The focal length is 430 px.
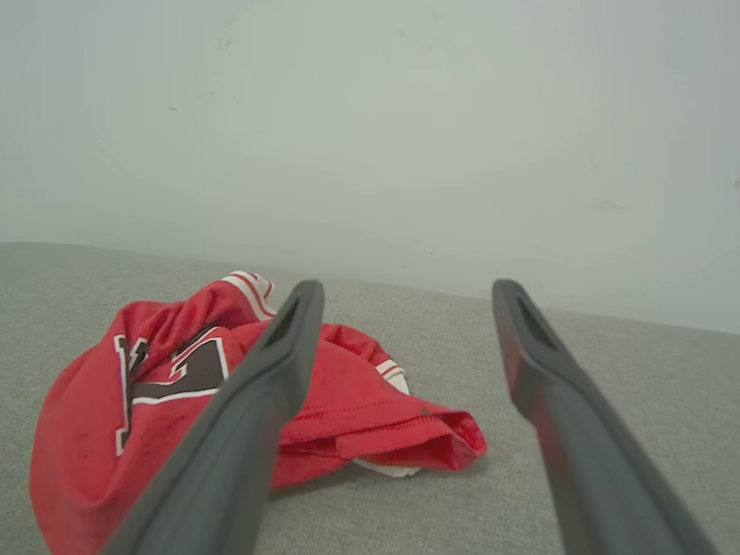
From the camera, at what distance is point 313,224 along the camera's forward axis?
681mm

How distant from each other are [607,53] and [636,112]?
0.261ft

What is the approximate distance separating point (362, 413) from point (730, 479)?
8.90 inches

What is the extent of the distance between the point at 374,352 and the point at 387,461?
8.8 cm

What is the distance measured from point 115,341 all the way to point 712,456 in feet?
1.164

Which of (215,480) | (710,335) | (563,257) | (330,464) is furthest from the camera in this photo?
(563,257)

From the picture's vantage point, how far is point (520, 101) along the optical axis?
0.520m

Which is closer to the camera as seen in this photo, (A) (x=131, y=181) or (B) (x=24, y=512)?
(B) (x=24, y=512)

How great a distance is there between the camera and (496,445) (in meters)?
0.261

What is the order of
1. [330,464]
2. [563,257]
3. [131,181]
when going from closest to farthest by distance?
1. [330,464]
2. [563,257]
3. [131,181]

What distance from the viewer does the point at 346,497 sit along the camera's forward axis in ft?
0.765

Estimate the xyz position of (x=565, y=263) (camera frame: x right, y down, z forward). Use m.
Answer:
(0.282, -0.020, 0.590)

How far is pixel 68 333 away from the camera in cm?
37.2

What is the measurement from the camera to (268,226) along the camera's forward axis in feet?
2.315

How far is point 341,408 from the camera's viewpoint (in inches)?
9.20

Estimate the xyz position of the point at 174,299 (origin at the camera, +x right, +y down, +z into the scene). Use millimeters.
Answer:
(-190, 21, 428)

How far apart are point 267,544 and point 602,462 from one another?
20.1 cm

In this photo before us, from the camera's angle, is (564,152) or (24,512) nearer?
(24,512)

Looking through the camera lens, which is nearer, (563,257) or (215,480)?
(215,480)

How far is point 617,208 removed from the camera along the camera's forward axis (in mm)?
539

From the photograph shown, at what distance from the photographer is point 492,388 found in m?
0.307

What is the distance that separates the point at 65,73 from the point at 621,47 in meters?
0.821

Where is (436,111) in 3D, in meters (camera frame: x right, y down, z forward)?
(0.088, -0.222, 0.555)
